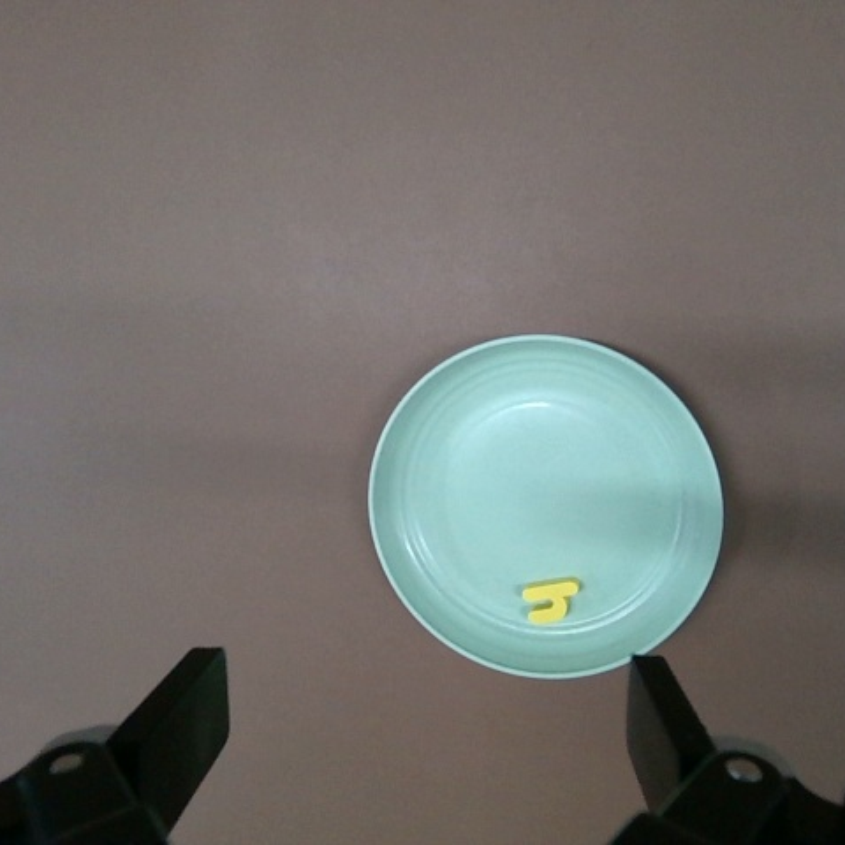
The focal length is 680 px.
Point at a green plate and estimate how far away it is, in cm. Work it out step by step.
Location: (539, 465)
Edge pixels: (370, 507), (720, 507)
Size in pixels = 720 − 370 = 350 px
Actual size ≈ 19.9 cm
Distance from the camera = focal length × actual size ÷ size in pixels = 680 × 19.9 ÷ 350 = 38.7 cm
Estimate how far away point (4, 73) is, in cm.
44.5
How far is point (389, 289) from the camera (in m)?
0.41
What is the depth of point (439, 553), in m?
0.42
